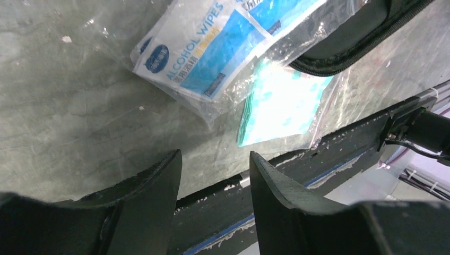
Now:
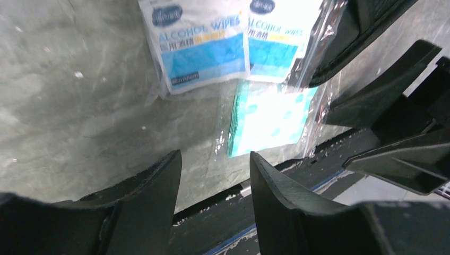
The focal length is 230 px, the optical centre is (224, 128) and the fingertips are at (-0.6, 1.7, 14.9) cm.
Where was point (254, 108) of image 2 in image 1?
[269, 95]
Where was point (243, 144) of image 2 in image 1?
[255, 133]
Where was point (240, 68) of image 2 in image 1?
[257, 39]
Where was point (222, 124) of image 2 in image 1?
[235, 110]
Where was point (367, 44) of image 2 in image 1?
[392, 31]
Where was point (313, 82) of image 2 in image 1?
[329, 70]
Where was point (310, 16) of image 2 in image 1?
out of view
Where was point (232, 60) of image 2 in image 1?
[244, 39]
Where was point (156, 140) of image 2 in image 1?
[154, 123]
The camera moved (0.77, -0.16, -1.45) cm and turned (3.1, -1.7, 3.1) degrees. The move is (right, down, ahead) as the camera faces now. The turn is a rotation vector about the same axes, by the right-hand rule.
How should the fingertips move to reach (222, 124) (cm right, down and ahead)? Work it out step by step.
In image 1: (235, 110)
Lens distortion: too large to triangulate
Depth by eye: about 17.3 cm
Right of the camera = (x - centre x) * depth / focal length = (222 - 224) * 17.3 / 230 = -0.2 cm
Down from the camera = (y - centre y) * depth / focal length = (124 - 128) * 17.3 / 230 = -0.3 cm
From the fingertips = (right, down, depth) - fingertips = (-0.2, -0.3, 17.3) - (-0.6, 1.7, 14.9) = (0.4, -2.0, 2.4) cm
Between the fingers? no
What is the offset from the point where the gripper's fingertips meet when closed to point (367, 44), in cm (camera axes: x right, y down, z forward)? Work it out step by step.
In image 1: (392, 31)
Lens distortion: small
Without the rotation = (392, 31) rotated by (-3.1, 1.7, -3.1) degrees = (394, 34)
Parallax in x = 394 - 367 = 27 px
Pixels from centre = 394 - 224 = 170 px
Depth = (focal length * move right - pixels from centre * move ahead) / parallax = (230 * 0.77 - 170 * (-1.45)) / 27 = (177.1 - (-246.5)) / 27 = 423.6 / 27 = 15.7 cm
Right of the camera: about 9.9 cm
Down from the camera: about -5.9 cm
From the fingertips = (right, down, depth) - fingertips = (9.9, -5.9, 15.7) - (-0.6, 1.7, 14.9) = (10.5, -7.6, 0.8) cm
Between the fingers? no
